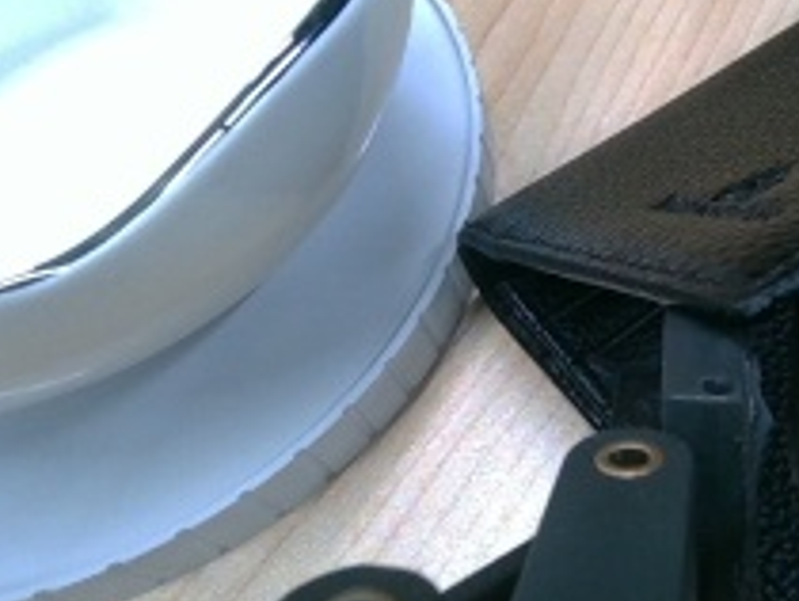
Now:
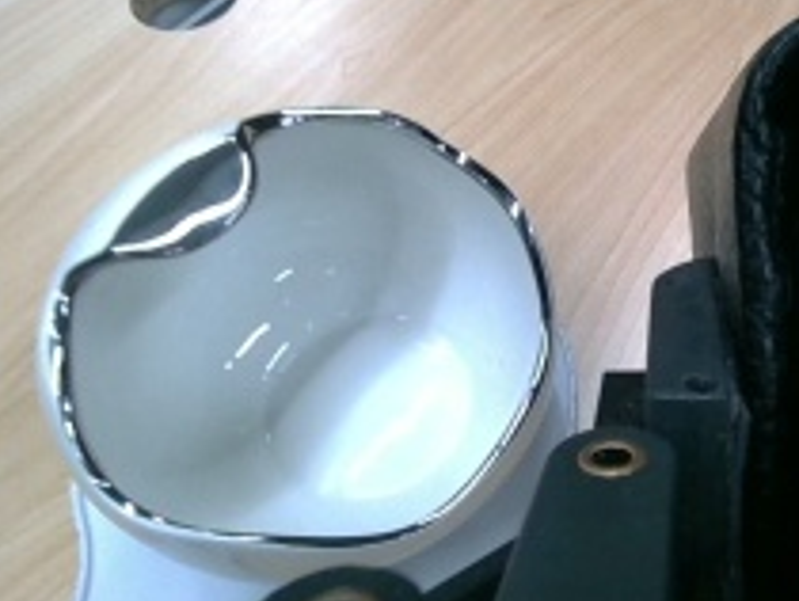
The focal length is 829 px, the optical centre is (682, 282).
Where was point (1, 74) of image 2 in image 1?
out of view
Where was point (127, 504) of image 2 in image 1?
out of view
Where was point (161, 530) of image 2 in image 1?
out of view
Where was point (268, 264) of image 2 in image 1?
out of view
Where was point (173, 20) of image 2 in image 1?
out of view
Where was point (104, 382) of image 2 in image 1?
out of view
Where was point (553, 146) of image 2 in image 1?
out of view
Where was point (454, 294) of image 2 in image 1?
out of view
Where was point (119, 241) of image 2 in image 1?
out of view
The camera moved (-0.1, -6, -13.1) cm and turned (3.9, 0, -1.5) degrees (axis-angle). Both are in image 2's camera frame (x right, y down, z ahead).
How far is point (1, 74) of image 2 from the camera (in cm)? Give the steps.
In image 1: out of view, so can't triangulate
Depth ~ 36.8 cm
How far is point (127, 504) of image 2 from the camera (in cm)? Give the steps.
In image 1: out of view, so can't triangulate
Depth ~ 19.3 cm
